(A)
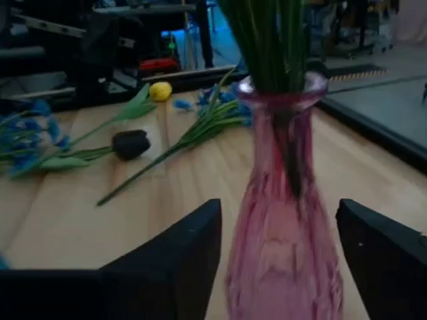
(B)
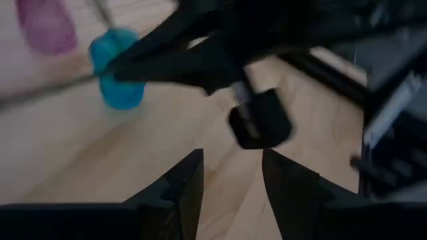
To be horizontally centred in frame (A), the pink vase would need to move left.
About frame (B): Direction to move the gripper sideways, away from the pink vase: right.
